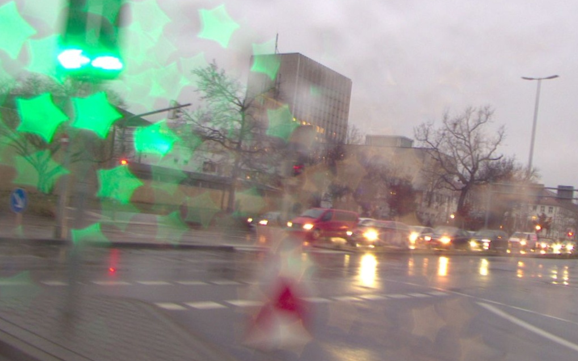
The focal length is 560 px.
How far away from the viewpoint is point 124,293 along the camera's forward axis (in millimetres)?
8108

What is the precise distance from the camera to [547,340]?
808 cm

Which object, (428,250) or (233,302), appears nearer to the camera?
(233,302)

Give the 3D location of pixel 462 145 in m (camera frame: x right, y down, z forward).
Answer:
(23.53, -4.69, 74.06)

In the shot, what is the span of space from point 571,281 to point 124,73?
1747 centimetres

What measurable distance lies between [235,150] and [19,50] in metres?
45.9

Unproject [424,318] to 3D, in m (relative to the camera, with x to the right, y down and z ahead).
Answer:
(2.19, 2.15, 8.73)

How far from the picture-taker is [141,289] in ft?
28.8

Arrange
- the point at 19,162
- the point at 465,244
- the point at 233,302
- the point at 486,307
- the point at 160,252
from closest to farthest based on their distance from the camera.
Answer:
the point at 233,302
the point at 486,307
the point at 160,252
the point at 465,244
the point at 19,162

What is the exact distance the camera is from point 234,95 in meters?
49.5

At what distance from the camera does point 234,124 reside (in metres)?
46.3

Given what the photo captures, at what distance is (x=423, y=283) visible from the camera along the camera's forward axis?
43.5 ft

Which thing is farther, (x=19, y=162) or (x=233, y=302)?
(x=19, y=162)

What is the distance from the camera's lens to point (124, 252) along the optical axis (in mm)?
15502

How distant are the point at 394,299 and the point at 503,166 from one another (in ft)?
232

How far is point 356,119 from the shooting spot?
3789 mm

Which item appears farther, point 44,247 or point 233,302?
point 44,247

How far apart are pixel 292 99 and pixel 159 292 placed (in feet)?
139

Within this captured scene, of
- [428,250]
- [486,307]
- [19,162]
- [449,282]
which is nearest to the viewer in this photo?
[486,307]

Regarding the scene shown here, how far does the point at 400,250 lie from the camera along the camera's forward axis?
1003 inches

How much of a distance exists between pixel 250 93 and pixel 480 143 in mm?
36770

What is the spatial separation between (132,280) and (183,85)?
4348 mm

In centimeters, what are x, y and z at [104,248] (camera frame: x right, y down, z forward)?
(-465, 171, 1506)
